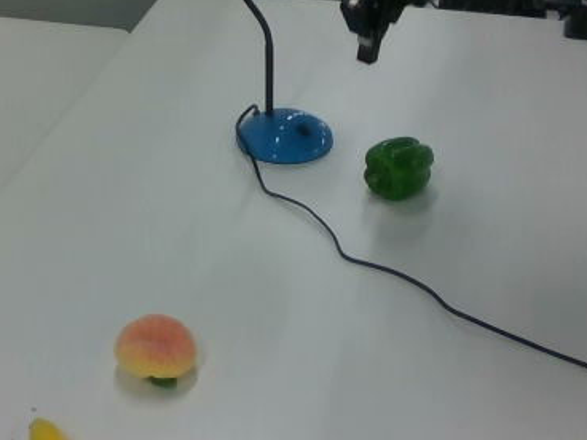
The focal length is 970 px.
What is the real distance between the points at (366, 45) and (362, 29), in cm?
4.3
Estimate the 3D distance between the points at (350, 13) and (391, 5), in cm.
6.4
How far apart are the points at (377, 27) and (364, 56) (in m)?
0.04
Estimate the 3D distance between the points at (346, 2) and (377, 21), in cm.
5.6
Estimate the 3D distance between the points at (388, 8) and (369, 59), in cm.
6.6
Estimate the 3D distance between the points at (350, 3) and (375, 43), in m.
0.08
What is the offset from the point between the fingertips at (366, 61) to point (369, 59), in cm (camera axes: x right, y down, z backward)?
0.1, 0.0, 1.1
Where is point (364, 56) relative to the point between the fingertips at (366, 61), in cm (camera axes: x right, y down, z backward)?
-0.5, -0.2, 1.7
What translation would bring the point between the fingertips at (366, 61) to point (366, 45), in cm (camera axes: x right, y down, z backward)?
-0.5, -1.4, 2.6
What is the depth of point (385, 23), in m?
1.15
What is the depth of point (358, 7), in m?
1.09
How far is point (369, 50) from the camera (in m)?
1.17
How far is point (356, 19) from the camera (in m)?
1.11
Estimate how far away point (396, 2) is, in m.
1.14
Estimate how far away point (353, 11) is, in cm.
109.6
